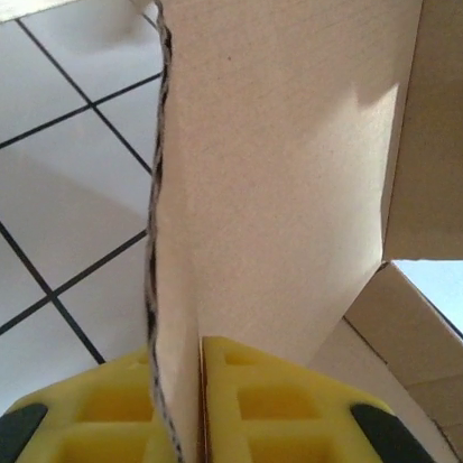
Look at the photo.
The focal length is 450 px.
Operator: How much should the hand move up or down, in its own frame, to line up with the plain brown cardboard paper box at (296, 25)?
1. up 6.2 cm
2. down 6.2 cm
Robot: 1. up 6.2 cm
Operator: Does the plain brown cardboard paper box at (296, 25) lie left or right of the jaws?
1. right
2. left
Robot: 1. right
